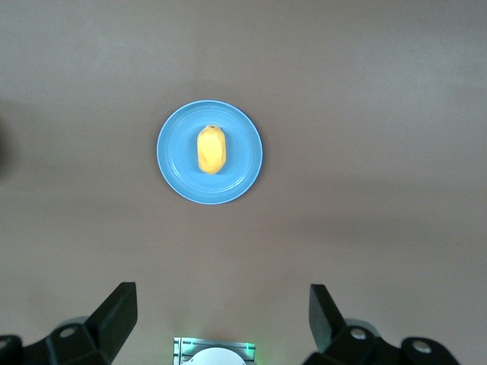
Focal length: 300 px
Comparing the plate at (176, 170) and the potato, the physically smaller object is the potato.
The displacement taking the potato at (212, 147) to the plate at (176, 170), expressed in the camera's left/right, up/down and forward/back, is 7.7 cm left, 3.7 cm down and 5.7 cm forward.
